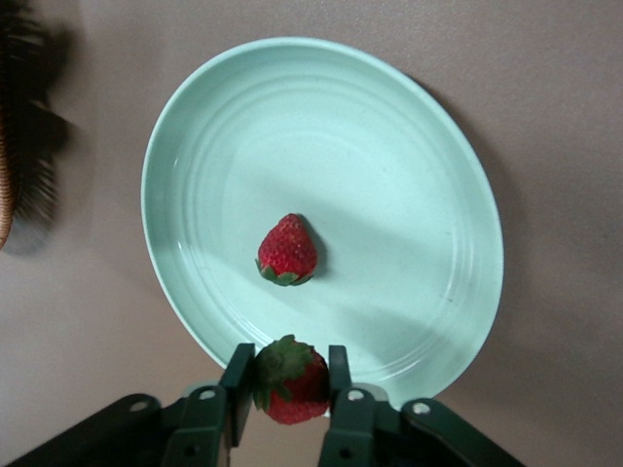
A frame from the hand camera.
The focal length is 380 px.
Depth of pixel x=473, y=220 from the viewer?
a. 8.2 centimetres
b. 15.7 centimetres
b.
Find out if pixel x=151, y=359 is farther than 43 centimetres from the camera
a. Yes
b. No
b.
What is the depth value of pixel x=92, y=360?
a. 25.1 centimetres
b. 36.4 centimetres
b.
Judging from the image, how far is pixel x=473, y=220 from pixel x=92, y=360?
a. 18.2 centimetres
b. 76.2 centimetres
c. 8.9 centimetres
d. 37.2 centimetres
d.
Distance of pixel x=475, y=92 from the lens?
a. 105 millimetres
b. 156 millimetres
b.
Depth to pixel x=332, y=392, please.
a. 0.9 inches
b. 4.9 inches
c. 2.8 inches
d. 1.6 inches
b.
